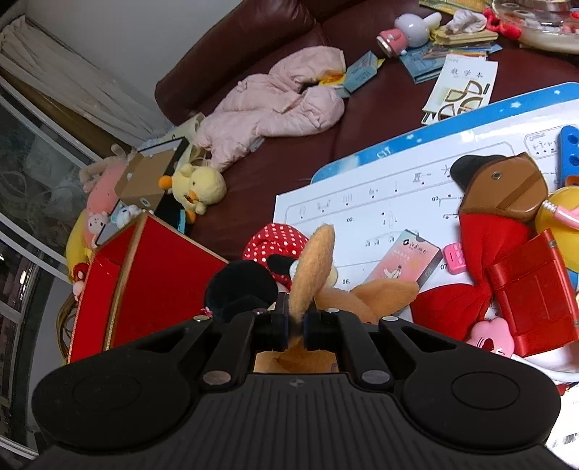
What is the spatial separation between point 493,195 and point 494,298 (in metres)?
0.12

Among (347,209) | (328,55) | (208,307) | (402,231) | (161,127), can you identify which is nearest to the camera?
(208,307)

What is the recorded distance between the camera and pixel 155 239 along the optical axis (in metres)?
0.35

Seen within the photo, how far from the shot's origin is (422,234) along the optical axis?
1.049 ft

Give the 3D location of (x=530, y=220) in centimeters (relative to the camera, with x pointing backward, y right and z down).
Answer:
(-20.7, 24.6, -1.4)

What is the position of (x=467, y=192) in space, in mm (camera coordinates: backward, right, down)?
(-284, 210, -52)

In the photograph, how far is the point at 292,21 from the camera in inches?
29.36

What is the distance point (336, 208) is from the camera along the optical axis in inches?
17.30

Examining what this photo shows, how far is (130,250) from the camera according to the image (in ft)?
1.04

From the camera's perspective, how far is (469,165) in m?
0.31

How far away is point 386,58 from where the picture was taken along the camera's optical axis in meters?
0.66

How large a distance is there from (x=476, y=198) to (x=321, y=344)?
0.28 metres

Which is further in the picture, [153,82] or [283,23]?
[153,82]

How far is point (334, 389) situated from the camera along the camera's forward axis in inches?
2.07

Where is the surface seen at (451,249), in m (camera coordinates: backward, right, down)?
(-0.270, 0.174, 0.018)

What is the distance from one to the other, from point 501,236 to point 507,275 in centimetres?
4.6

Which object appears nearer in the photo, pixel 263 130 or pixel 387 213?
pixel 387 213

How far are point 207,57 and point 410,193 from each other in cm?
106.2

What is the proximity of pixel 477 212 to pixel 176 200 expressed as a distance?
32.91 inches

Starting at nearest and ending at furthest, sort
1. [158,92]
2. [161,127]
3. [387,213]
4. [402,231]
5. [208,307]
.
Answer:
[208,307] → [402,231] → [387,213] → [158,92] → [161,127]

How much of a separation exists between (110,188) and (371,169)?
127.3 cm

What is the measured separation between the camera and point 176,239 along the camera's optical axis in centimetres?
38.7

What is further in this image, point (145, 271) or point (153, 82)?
point (153, 82)
